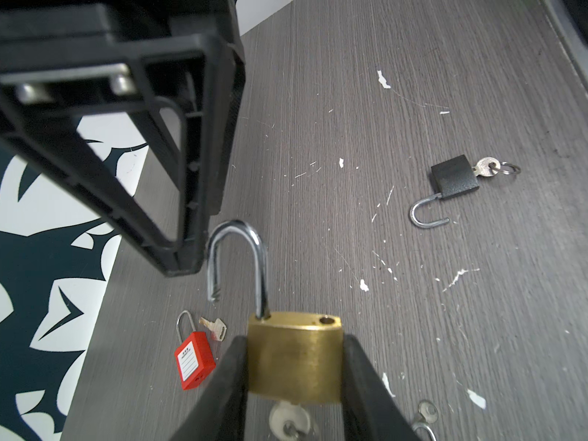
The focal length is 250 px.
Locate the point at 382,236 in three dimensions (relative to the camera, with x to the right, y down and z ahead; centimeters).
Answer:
(8.9, 1.4, 24.8)

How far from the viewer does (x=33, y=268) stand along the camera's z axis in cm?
44.8

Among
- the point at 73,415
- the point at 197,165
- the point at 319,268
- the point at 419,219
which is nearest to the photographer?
the point at 197,165

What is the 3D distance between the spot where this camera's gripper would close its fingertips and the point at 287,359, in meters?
0.006

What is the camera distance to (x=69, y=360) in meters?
0.473

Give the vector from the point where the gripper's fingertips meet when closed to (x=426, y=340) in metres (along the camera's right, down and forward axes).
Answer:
(0.109, 0.044, 0.110)

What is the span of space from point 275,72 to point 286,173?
20.6 cm

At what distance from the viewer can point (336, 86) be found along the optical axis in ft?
1.123

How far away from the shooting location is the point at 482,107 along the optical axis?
23.6 centimetres

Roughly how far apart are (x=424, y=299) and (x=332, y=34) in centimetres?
38.2

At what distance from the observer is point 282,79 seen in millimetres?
412

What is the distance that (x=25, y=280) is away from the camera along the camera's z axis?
0.437 metres

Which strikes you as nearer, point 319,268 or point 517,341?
point 517,341

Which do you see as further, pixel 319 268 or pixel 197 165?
pixel 319 268

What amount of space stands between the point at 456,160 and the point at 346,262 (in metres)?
0.136

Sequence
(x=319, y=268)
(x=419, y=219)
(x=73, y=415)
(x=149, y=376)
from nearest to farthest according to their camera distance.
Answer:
1. (x=419, y=219)
2. (x=319, y=268)
3. (x=149, y=376)
4. (x=73, y=415)

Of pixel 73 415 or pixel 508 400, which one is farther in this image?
pixel 73 415

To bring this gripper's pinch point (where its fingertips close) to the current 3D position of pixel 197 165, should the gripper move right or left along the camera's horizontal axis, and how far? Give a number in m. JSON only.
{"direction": "left", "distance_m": 0.030}

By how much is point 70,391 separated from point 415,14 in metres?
0.807

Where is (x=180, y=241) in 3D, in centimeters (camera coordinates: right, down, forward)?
(-4.3, 0.7, 9.4)

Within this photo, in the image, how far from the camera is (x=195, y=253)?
0.322 ft

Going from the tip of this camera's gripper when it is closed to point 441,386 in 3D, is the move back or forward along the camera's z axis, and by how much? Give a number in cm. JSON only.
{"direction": "forward", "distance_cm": 9.6}

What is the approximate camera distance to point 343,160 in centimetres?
29.9

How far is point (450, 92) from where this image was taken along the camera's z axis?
0.256m

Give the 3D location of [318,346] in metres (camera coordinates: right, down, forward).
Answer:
(0.009, 0.041, 0.088)

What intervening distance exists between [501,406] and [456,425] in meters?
0.033

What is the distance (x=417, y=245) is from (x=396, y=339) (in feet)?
0.261
